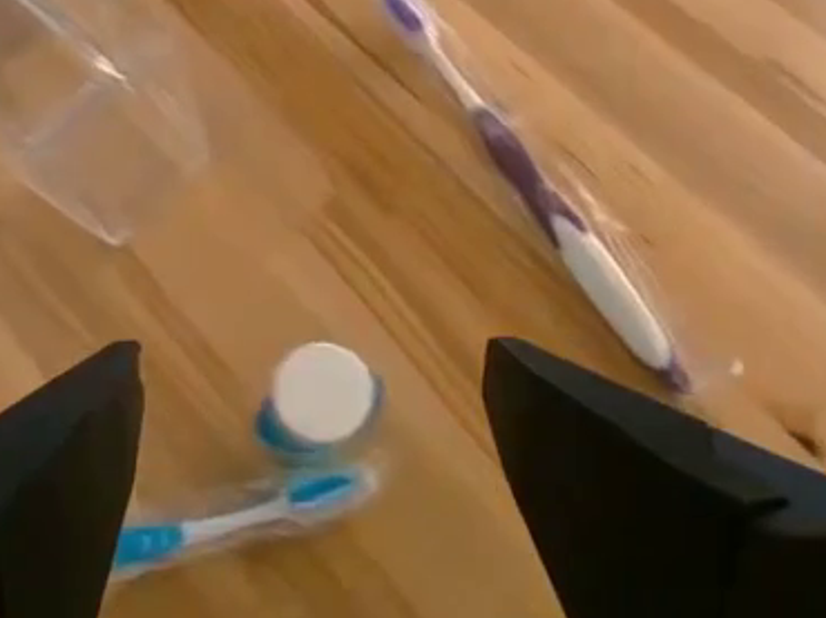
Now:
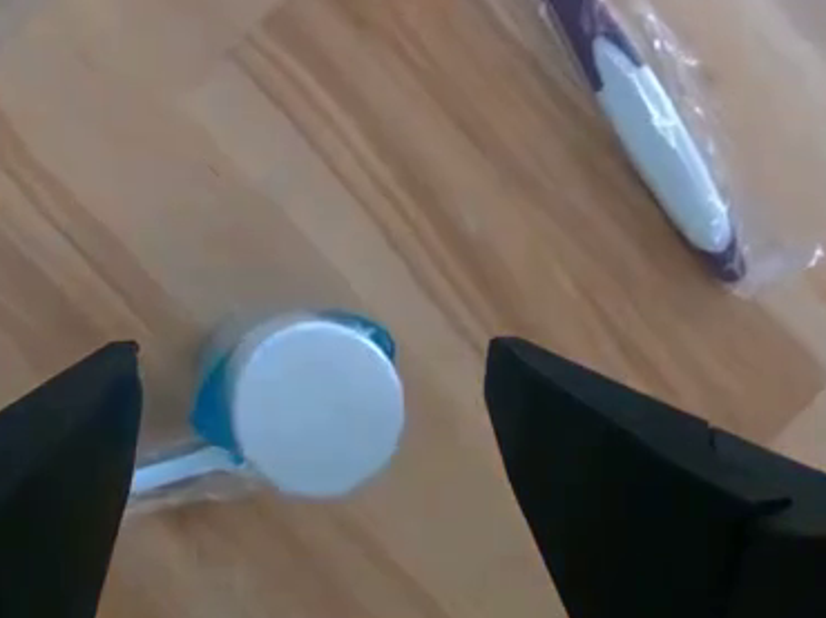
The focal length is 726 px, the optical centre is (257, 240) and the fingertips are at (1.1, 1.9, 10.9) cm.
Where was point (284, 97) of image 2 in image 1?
[335, 257]
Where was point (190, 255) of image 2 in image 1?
[267, 365]
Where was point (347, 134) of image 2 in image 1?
[379, 282]
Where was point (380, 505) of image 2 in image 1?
[401, 558]
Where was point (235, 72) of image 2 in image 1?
[303, 241]
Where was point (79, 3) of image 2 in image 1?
[200, 196]
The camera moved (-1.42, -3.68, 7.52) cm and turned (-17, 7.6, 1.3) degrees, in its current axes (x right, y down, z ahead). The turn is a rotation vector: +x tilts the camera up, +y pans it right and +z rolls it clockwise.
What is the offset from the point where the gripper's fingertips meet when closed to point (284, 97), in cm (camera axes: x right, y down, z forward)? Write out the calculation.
Same point in image 1: (335, 257)
Lens distortion: small
Corrected for the turn = (335, 257) rotated by (17, -7.6, -1.3) degrees = (237, 36)
Shift in y = 36 − 97 = -61 px
Pixels from centre = 36 − 240 = -204 px
Depth = (focal length × move down − pixels from centre × move ahead) / shift = (726 × (-3.68) − (-204) × 7.52) / (-61) = (-2671.68 − (-1534.08)) / (-61) = -1137.6 / (-61) = 18.6 cm
Right of the camera = (x − centre x) × depth / focal length = (284 − 257) × 18.6 / 726 = 0.7 cm
Down from the camera = (y − centre y) × depth / focal length = (97 − 240) × 18.6 / 726 = -3.7 cm
From the fingertips = (right, down, depth) − fingertips = (0.7, -3.7, 18.6) − (1.1, 1.9, 10.9) = (-0.4, -5.6, 7.7) cm
Is that point where the fingertips would close? no
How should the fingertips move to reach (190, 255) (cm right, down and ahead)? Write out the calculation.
Same point in image 1: (267, 365)
Lens distortion: small
Corrected for the turn = (267, 365) rotated by (17, -7.6, -1.3) degrees = (170, 149)
Shift in y = 149 − 255 = -106 px
Pixels from centre = 149 − 240 = -91 px
Depth = (focal length × move down − pixels from centre × move ahead) / shift = (726 × (-3.68) − (-91) × 7.52) / (-106) = (-2671.68 − (-684.32)) / (-106) = -1987.36 / (-106) = 18.7 cm
Right of the camera = (x − centre x) × depth / focal length = (190 − 257) × 18.7 / 726 = -1.7 cm
Down from the camera = (y − centre y) × depth / focal length = (255 − 240) × 18.7 / 726 = 0.4 cm
From the fingertips = (right, down, depth) − fingertips = (-1.7, 0.4, 18.7) − (1.1, 1.9, 10.9) = (-2.8, -1.5, 7.8) cm
Is that point where the fingertips would close? no
